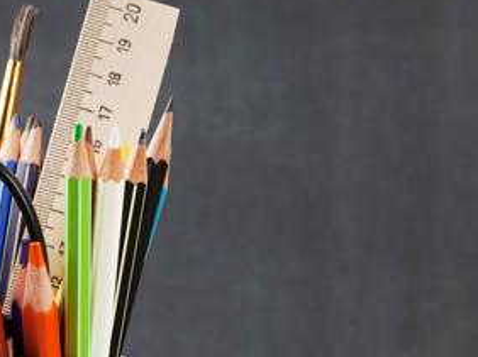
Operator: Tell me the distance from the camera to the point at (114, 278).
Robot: 43.2 cm.
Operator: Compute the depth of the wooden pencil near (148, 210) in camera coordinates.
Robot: 43.8 cm.
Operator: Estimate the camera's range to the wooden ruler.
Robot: 45.5 cm.
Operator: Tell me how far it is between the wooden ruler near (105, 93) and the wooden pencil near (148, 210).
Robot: 4.2 cm.
